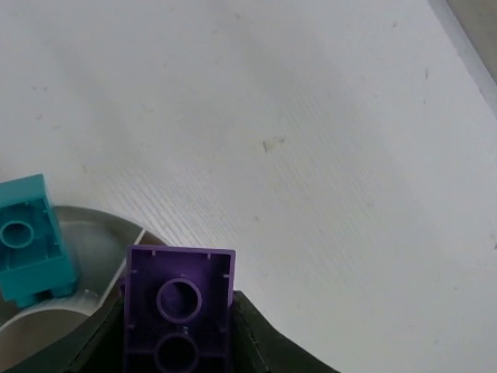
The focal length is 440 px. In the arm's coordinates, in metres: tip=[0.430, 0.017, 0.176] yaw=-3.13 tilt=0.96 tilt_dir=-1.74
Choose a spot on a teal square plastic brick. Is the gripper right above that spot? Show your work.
Teal square plastic brick: at (19, 239)
Where the gripper would land: (179, 304)
Error right in the image ≈ -0.057 m
Error up in the image ≈ 0.025 m
Image right, in the arm's axes = (cos(yaw), sin(yaw)) = (cos(-3.13), sin(-3.13)) = (-1.000, -0.012)
Image up, in the arm's axes = (-sin(yaw), cos(yaw)) = (0.012, -1.000)
Move = error right * image right + error up * image up = -0.057 * (-1.000, -0.012) + 0.025 * (0.012, -1.000) = (0.057, -0.024) m
New position = tip + move = (0.430, 0.017) + (0.057, -0.024) = (0.487, -0.007) m
Distance to move = sqrt(0.057^2 + (-0.024)^2) = 0.062 m
Lined up (within 0.02 m)? 0.062 >= 0.02, so no
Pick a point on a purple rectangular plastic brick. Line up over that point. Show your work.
Purple rectangular plastic brick: at (175, 357)
Where the gripper would land: (179, 304)
Error right in the image ≈ -0.005 m
Error up in the image ≈ -0.014 m
Image right, in the arm's axes = (cos(yaw), sin(yaw)) = (cos(-3.13), sin(-3.13)) = (-1.000, -0.012)
Image up, in the arm's axes = (-sin(yaw), cos(yaw)) = (0.012, -1.000)
Move = error right * image right + error up * image up = -0.005 * (-1.000, -0.012) + (-0.014) * (0.012, -1.000) = (0.005, 0.014) m
New position = tip + move = (0.430, 0.017) + (0.005, 0.014) = (0.435, 0.031) m
Distance to move = sqrt(0.005^2 + 0.014^2) = 0.015 m
Lined up before moving (within 0.02 m)? 0.015 < 0.02, so yes
